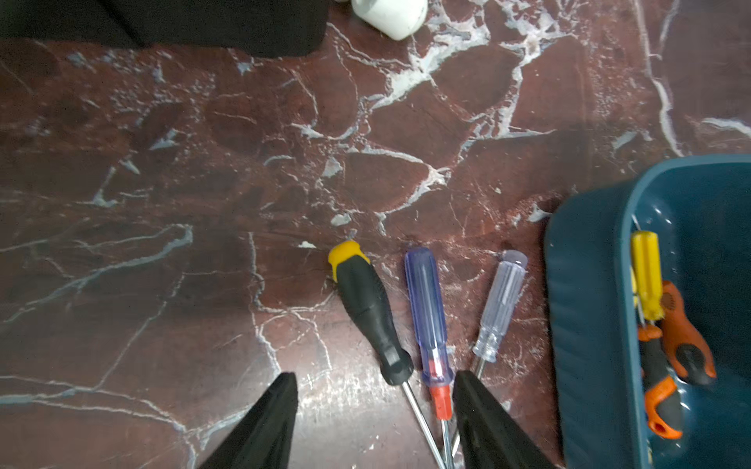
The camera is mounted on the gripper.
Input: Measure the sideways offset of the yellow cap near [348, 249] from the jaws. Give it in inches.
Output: Maybe 0.6 inches to the left.
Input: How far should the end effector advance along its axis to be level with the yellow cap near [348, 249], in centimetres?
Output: Roughly 6.7 centimetres.
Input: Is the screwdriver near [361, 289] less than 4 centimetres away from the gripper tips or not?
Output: nope
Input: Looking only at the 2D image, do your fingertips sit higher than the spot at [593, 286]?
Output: Nope.
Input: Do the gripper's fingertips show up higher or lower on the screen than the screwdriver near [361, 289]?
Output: In the image, the gripper's fingertips appear lower than the screwdriver near [361, 289].
